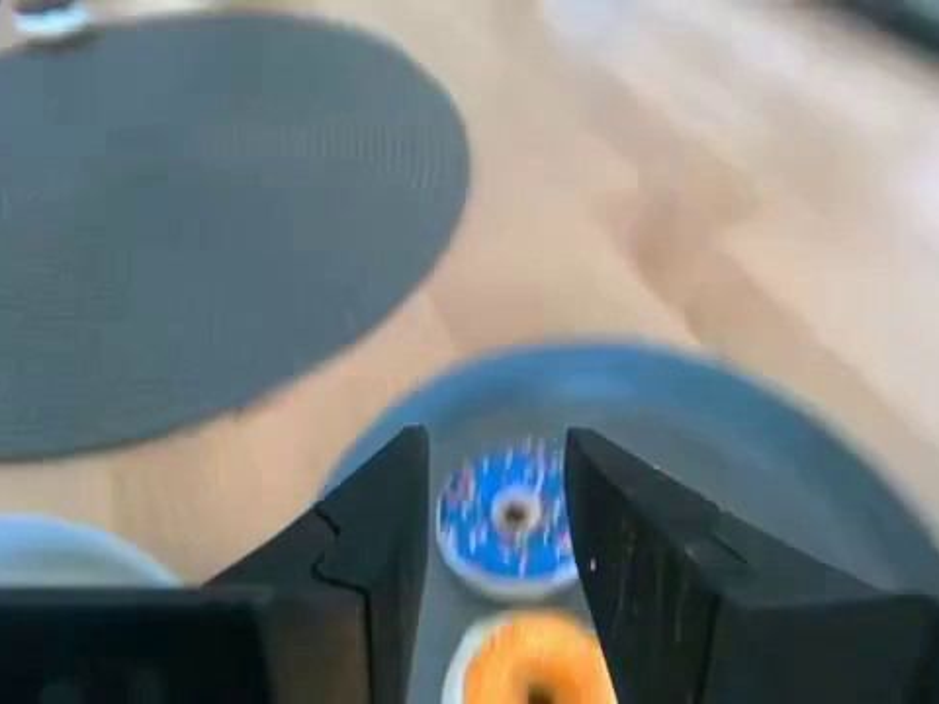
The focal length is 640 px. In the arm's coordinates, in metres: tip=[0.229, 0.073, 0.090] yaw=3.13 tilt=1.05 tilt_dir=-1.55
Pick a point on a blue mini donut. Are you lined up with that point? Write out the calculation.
Blue mini donut: pixel (503, 538)
Spot straight below the gripper: (507, 615)
Gap right in the picture ≈ 0.000 m
Gap up in the picture ≈ 0.024 m
Picture right, in the arm's axes = (cos(yaw), sin(yaw)) = (cos(3.13), sin(3.13)) = (-1.000, 0.012)
Picture up, in the arm's axes = (-sin(yaw), cos(yaw)) = (-0.012, -1.000)
Move = gap right · picture right + gap up · picture up = 0.000 · (-1.000, 0.012) + 0.024 · (-0.012, -1.000) = (0.000, -0.024) m
Goal = tip + move = (0.229, 0.073) + (0.000, -0.024) = (0.229, 0.049) m
Length of the move = √(0.000² + (-0.024)²) = 0.024 m
Lined up (within 0.02 m)? 0.024 ≥ 0.02, so no
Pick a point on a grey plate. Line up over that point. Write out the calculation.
Grey plate: pixel (709, 427)
Spot straight below the gripper: (507, 615)
Gap right in the picture ≈ 0.077 m
Gap up in the picture ≈ 0.072 m
Picture right, in the arm's axes = (cos(yaw), sin(yaw)) = (cos(3.13), sin(3.13)) = (-1.000, 0.012)
Picture up, in the arm's axes = (-sin(yaw), cos(yaw)) = (-0.012, -1.000)
Move = gap right · picture right + gap up · picture up = 0.077 · (-1.000, 0.012) + 0.072 · (-0.012, -1.000) = (-0.078, -0.071) m
Goal = tip + move = (0.229, 0.073) + (-0.078, -0.071) = (0.151, 0.002) m
Length of the move = √((-0.078)² + (-0.071)²) = 0.105 m
Already lined up (within 0.02 m)? 0.105 ≥ 0.02, so no
